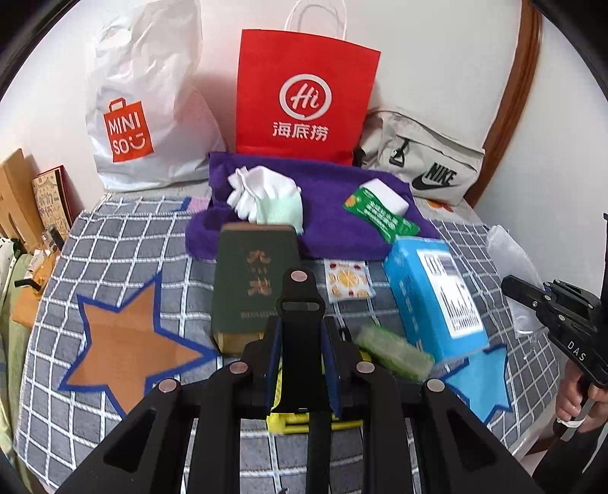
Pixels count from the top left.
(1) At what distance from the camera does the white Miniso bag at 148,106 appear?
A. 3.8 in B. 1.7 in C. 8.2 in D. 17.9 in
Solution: C
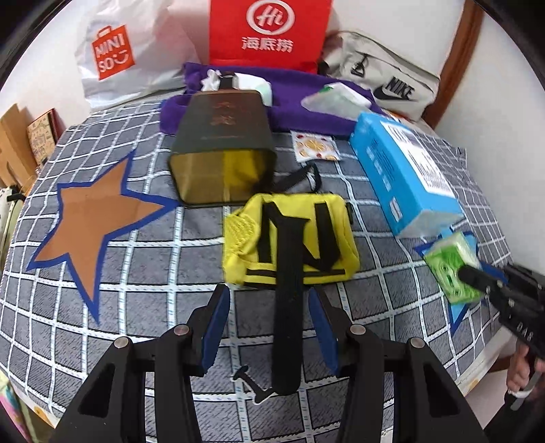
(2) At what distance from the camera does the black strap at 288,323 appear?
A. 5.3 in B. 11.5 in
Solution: A
